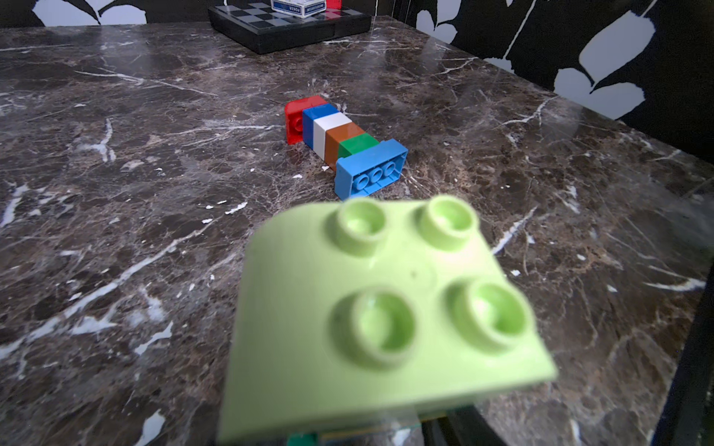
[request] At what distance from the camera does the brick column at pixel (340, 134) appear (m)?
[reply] 0.219 m.
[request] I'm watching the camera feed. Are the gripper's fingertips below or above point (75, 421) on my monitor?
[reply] Above.
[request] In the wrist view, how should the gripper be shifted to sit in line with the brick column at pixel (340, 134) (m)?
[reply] Left 0.009 m, then up 0.049 m.
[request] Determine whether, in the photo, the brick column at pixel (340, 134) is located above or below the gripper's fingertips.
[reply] Above.
